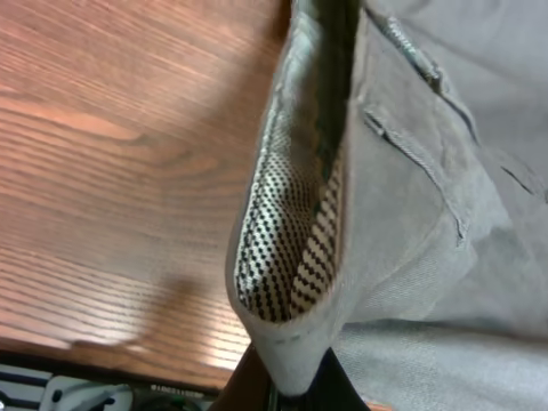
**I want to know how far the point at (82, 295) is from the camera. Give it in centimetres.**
Roughly 32.0 cm from the viewpoint.

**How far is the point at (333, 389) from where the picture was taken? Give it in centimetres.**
The depth is 6.0 cm.

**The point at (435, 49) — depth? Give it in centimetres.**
Maybe 35.2 cm.

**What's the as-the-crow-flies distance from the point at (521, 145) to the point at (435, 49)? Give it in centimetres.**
My estimate is 14.2 cm.

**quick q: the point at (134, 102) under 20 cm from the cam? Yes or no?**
no

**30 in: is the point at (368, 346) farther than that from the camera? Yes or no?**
no

